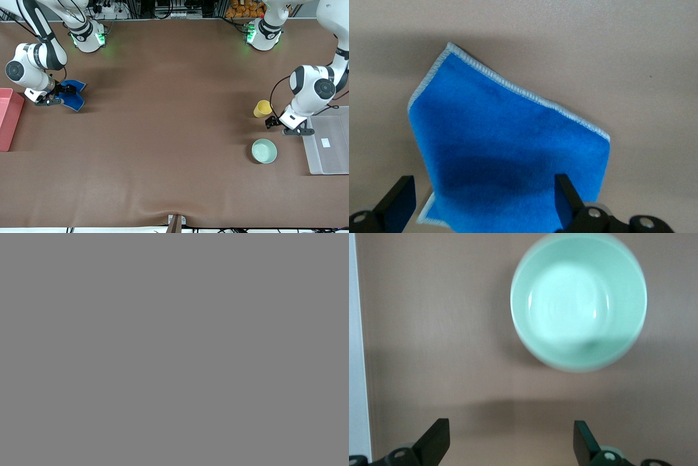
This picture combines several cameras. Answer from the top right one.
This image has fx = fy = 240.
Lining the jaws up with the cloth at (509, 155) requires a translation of 1.8 cm to the right and 0.5 cm up.
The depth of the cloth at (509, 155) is 19.2 cm.
